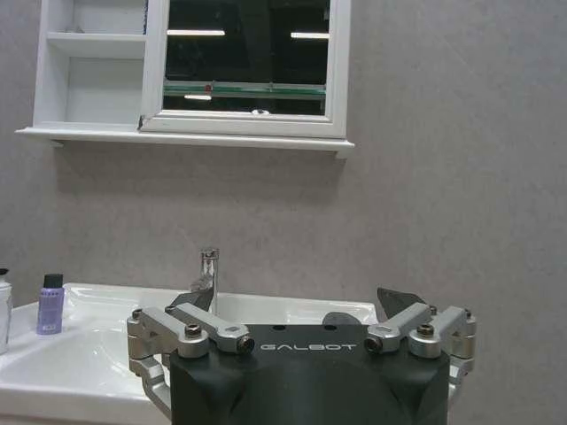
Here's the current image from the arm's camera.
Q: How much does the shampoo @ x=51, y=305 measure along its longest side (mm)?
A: Approximately 123 millimeters
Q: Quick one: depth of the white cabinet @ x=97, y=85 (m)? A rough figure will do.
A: Approximately 0.92 meters
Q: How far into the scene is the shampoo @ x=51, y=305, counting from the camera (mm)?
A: Approximately 707 millimeters
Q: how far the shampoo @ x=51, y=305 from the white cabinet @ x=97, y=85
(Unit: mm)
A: Approximately 580 millimeters
